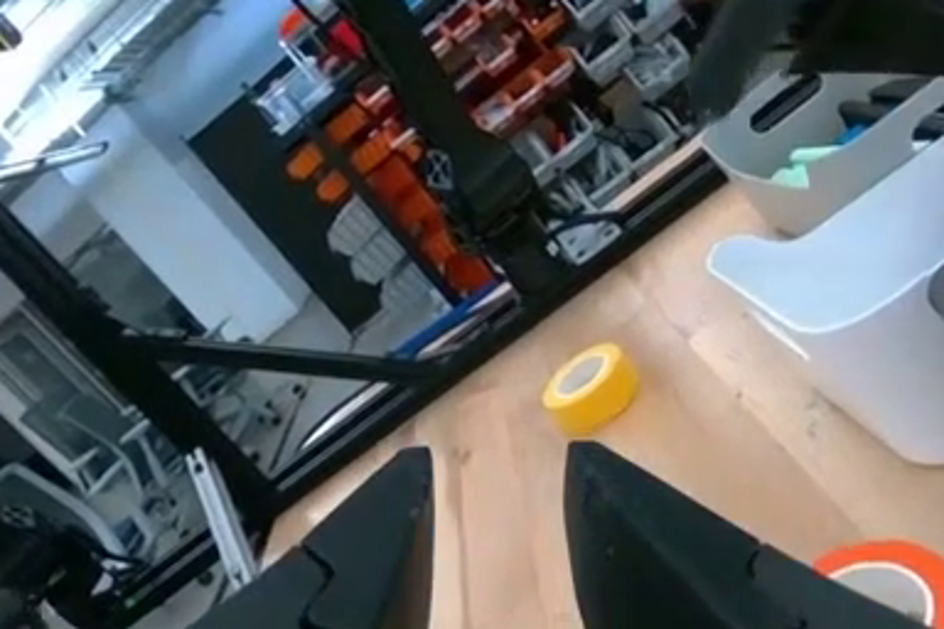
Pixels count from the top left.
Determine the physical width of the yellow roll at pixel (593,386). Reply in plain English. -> Roughly 6.1 centimetres.
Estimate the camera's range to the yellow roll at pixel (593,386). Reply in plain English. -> I'd say 49.9 centimetres.
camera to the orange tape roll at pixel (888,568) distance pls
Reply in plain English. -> That's 25.7 centimetres.
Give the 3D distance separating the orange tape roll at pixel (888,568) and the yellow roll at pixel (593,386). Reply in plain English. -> Straight line: 25.0 centimetres.
